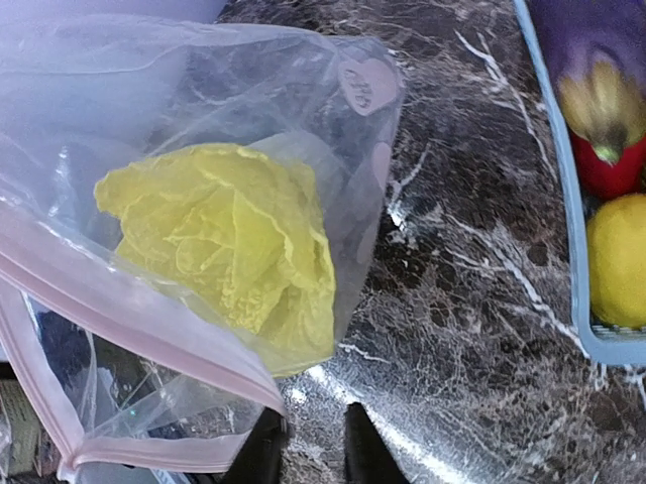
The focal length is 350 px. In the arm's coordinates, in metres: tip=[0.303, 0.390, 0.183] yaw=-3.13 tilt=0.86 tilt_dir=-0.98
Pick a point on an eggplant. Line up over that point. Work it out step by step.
Eggplant: at (593, 76)
Going straight down, the gripper lands at: (439, 359)
Offset right in the image ≈ 0.103 m
Offset up in the image ≈ 0.109 m
Image right, in the arm's axes = (cos(yaw), sin(yaw)) = (cos(-3.13), sin(-3.13)) = (-1.000, -0.012)
Image up, in the arm's axes = (-sin(yaw), cos(yaw)) = (0.012, -1.000)
Move = offset right · image right + offset up · image up = 0.103 · (-1.000, -0.012) + 0.109 · (0.012, -1.000) = (-0.102, -0.110) m
Target = tip + move = (0.303, 0.390) + (-0.102, -0.110) = (0.201, 0.280) m
Distance to move = √((-0.102)² + (-0.110)²) = 0.150 m
Lined up before moving (within 0.02 m)? 0.150 ≥ 0.02, so no
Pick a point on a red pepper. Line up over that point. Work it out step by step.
Red pepper: at (607, 182)
Going straight down, the gripper lands at: (439, 359)
Offset right in the image ≈ 0.121 m
Offset up in the image ≈ 0.094 m
Image right, in the arm's axes = (cos(yaw), sin(yaw)) = (cos(-3.13), sin(-3.13)) = (-1.000, -0.012)
Image up, in the arm's axes = (-sin(yaw), cos(yaw)) = (0.012, -1.000)
Move = offset right · image right + offset up · image up = 0.121 · (-1.000, -0.012) + 0.094 · (0.012, -1.000) = (-0.120, -0.095) m
Target = tip + move = (0.303, 0.390) + (-0.120, -0.095) = (0.183, 0.295) m
Distance to move = √((-0.120)² + (-0.095)²) = 0.153 m
Lined up before moving (within 0.02 m)? 0.153 ≥ 0.02, so no
